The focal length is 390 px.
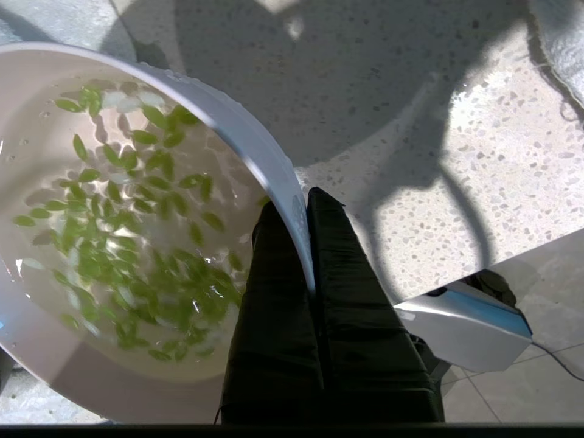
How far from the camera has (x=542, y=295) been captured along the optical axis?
50.11 inches

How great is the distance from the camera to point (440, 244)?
24.1 centimetres

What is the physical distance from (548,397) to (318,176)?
5.471 feet

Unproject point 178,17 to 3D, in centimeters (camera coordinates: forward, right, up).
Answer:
(20.3, -6.0, 10.6)

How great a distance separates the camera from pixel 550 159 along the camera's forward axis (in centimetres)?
20.9

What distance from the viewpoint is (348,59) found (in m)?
0.200

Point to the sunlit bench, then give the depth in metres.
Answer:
(491, 183), 0.219 metres

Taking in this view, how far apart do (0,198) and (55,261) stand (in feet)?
0.109

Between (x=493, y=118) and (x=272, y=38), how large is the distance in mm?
119

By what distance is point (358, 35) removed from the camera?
19.6cm

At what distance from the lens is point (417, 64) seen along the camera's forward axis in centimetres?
19.9

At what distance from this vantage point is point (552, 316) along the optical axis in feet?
4.275

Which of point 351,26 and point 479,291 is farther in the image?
point 479,291

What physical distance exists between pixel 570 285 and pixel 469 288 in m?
0.434

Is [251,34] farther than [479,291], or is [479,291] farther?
[479,291]

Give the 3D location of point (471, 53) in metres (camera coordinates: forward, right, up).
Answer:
(0.192, 0.086, 0.080)

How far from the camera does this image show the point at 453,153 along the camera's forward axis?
214 mm

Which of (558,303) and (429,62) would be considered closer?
(429,62)
